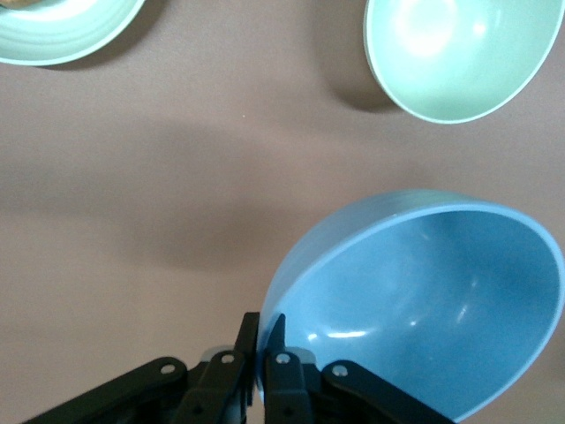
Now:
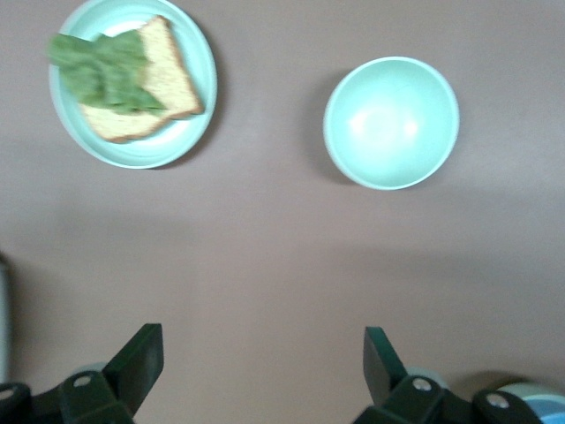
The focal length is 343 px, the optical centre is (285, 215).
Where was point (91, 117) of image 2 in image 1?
out of view
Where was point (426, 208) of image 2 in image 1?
[465, 149]
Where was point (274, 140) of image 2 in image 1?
[266, 33]
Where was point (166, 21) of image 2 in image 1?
out of view
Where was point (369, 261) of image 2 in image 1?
hidden
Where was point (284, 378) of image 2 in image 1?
hidden
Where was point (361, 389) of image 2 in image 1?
hidden
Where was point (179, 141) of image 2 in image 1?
[99, 19]
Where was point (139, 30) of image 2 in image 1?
out of view
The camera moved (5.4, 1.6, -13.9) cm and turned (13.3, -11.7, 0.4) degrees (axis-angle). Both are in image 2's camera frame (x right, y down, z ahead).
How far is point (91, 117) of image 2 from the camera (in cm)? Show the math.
Same point in image 1: out of view, so can't triangulate
Depth by eye ≈ 41.4 cm
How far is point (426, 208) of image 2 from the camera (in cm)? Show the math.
Same point in image 1: (465, 149)
Lens distortion: small
With the camera's turn undone = (465, 149) rotated by (-13.3, 11.7, -0.4) degrees = (562, 224)
Parallax in x = 562 - 426 = 136 px
Pixels from centre = 562 - 285 = 277 px
Depth = (focal length · move right - pixels from centre · move ahead) / parallax = (343 · 5.4 - 277 · (-13.9)) / 136 = (1852.2 - (-3850.3)) / 136 = 5702.5 / 136 = 41.9 cm
